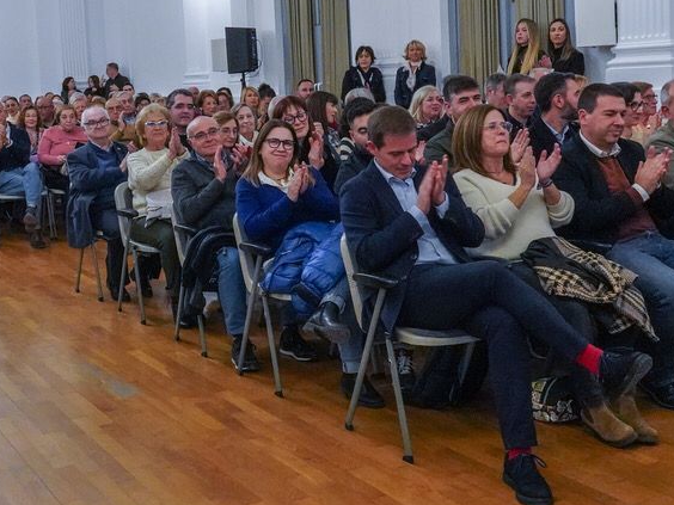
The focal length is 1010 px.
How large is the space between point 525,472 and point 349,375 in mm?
1113

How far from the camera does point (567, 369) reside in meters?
3.84

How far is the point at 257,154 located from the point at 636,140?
1869mm

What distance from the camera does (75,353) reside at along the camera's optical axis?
4.98m

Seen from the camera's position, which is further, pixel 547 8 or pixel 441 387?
pixel 547 8

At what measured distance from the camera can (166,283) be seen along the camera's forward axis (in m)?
5.59

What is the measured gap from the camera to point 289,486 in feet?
11.1

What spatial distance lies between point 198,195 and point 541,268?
1761 millimetres

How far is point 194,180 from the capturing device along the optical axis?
4.92 metres

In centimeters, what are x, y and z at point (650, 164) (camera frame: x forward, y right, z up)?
(408, 120, 35)

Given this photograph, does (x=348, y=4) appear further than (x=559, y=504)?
Yes

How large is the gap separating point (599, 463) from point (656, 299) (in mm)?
715

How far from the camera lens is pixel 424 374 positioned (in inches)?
161

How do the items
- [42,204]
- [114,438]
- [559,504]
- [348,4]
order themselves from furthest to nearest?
[348,4], [42,204], [114,438], [559,504]

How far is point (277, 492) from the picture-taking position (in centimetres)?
333

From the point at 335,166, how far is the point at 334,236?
112cm

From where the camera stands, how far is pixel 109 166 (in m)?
6.28

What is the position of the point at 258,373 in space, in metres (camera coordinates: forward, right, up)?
(4.61, -0.36, -0.54)

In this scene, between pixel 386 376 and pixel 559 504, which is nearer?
pixel 559 504

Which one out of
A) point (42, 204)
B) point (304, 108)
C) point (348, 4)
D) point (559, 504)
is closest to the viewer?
point (559, 504)

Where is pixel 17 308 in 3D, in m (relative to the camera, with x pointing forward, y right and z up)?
(5.96, -1.92, -0.34)

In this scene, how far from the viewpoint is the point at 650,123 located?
5804 millimetres

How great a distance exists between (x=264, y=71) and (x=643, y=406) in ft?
28.8
